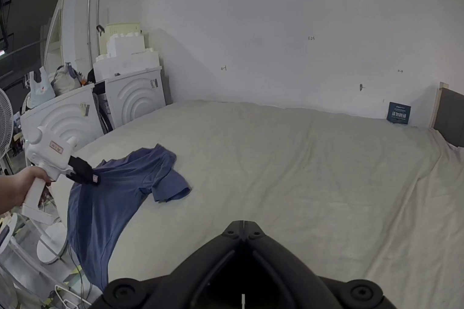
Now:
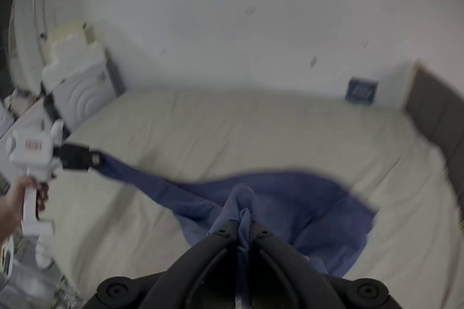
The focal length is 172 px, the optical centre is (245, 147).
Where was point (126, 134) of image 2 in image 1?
[194, 132]
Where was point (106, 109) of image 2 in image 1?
[157, 113]
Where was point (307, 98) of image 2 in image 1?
[356, 118]
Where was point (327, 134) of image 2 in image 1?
[382, 140]
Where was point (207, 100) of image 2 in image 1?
[272, 114]
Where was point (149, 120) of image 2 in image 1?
[218, 124]
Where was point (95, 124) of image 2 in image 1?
[147, 123]
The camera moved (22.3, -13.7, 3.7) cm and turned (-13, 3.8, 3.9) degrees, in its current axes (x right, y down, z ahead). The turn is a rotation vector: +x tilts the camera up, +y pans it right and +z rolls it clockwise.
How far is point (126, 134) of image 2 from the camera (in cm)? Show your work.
Match in image 1: (194, 132)
Lens distortion: too large to triangulate
Depth by eye ≈ 57.8 cm
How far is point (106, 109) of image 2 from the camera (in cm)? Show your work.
Match in image 1: (157, 113)
Lens distortion: too large to triangulate
Depth by eye ≈ 79.0 cm
